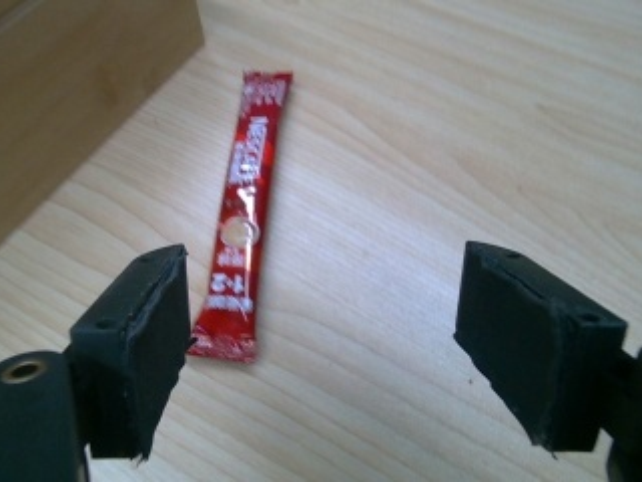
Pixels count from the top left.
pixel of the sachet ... column 245, row 215
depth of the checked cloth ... Not visible.
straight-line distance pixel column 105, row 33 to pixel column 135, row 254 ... 9.9 centimetres.
